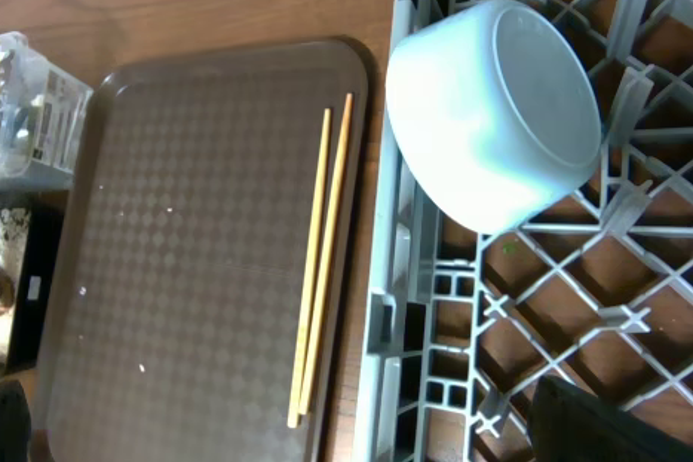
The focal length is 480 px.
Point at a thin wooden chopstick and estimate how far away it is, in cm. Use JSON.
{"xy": [327, 116], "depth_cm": 37.5}
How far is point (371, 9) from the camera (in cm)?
37.9
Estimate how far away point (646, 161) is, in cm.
26.4
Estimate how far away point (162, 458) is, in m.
0.398
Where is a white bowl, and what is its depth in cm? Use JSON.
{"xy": [488, 91], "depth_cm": 20.1}
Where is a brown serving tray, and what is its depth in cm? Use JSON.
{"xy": [162, 437], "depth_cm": 40.1}
